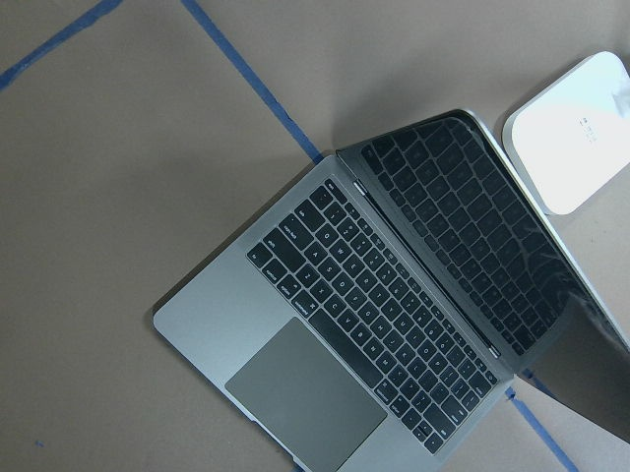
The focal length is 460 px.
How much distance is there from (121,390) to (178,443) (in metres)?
0.067

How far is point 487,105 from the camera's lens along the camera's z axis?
464mm

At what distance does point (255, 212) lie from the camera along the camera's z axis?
39.9 cm

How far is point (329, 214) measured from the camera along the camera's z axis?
0.415 m

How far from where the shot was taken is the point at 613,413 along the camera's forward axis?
1.164ft

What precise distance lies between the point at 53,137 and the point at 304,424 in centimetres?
31.9

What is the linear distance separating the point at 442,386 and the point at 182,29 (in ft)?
1.333

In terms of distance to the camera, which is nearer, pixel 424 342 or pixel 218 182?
pixel 218 182

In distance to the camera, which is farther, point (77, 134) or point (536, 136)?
point (536, 136)

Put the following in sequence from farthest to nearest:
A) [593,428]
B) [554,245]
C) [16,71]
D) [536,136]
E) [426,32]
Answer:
[593,428], [536,136], [426,32], [16,71], [554,245]

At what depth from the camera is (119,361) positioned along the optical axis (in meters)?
0.371

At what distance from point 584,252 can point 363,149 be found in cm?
31.4

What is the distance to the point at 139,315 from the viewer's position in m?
0.374

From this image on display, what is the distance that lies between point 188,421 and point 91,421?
0.250 feet

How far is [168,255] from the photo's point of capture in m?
0.379

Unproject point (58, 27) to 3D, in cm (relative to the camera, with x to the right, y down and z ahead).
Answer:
(-19.6, -16.2, 34.8)

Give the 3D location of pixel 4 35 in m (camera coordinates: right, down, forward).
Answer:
(-0.231, -0.151, 0.338)

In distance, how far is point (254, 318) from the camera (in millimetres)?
400

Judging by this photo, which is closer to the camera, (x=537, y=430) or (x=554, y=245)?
(x=554, y=245)

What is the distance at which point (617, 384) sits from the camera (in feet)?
1.012

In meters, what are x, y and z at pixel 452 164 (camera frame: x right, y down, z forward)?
(0.079, -0.043, 0.264)

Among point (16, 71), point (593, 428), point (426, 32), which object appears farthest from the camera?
point (593, 428)

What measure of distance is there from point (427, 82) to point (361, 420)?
1.084 ft
